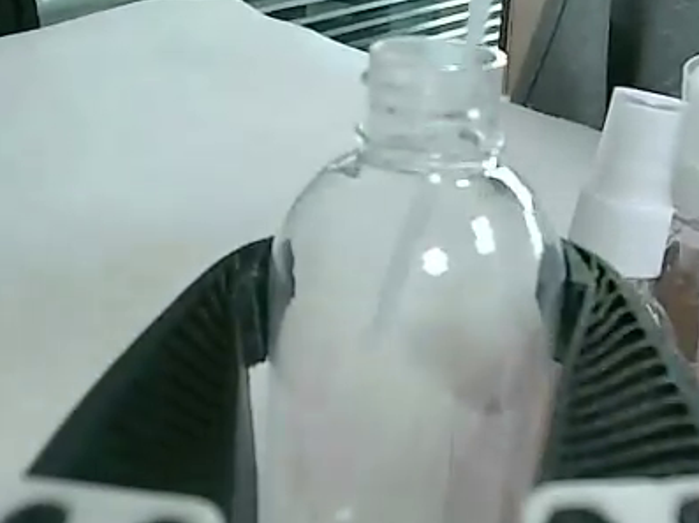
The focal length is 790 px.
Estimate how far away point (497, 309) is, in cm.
11.7
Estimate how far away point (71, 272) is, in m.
0.357
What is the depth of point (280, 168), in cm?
46.0
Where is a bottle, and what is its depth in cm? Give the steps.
Position in the image: (418, 261)
Edges: (272, 304), (557, 317)
Span in the image = sqrt((557 - 272)**2 + (317 - 304)**2) = 285 px
True span ~ 4.4 cm
Distance = focal length * true span / span in the image = 790 * 4.4 / 285 = 12.2 cm
